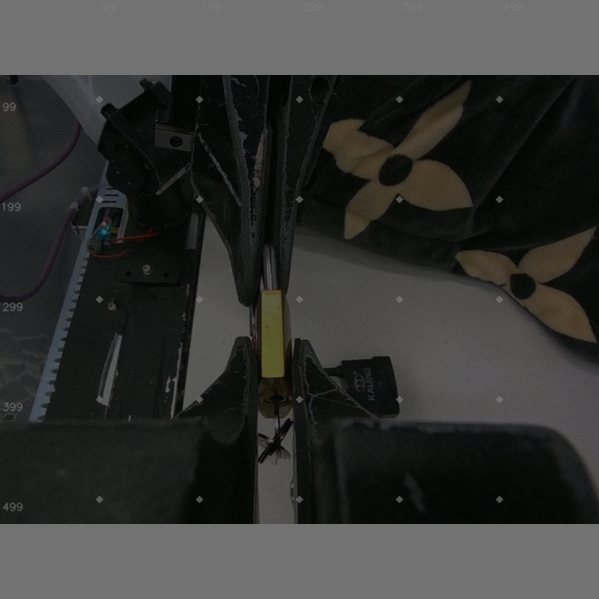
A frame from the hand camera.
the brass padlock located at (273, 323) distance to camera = 126 millimetres
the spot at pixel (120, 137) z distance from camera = 344 millimetres
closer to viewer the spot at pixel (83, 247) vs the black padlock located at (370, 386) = the black padlock located at (370, 386)
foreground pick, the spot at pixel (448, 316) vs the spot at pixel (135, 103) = the spot at pixel (135, 103)
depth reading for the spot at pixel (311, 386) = 97 millimetres
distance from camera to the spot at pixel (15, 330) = 387 millimetres
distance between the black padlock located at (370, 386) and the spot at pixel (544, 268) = 221 millimetres
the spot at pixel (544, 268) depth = 422 millimetres
